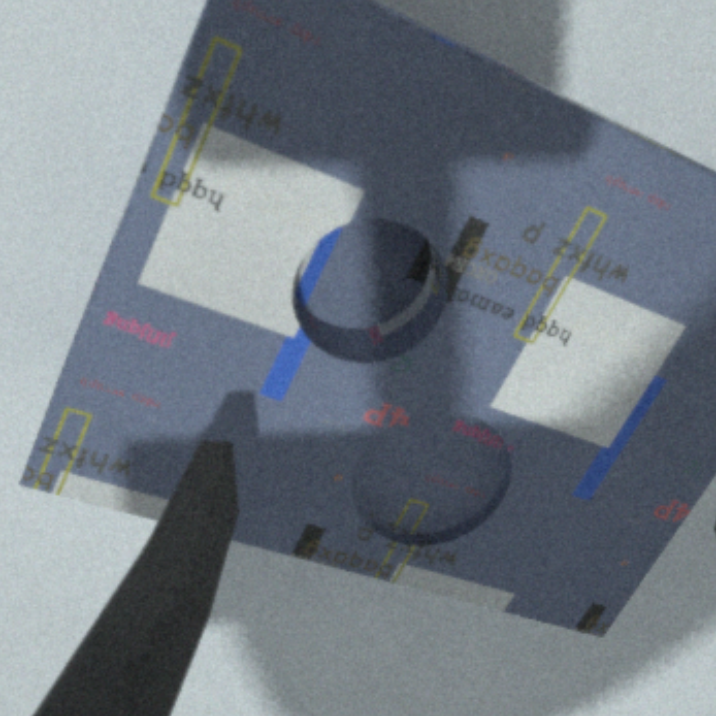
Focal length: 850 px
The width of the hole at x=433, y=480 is 1.1 inches.
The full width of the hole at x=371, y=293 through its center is 1.0 inches.
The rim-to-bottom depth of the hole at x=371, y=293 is 0.5 inches.
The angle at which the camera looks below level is 60°.
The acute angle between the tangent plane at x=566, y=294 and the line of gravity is 90°.
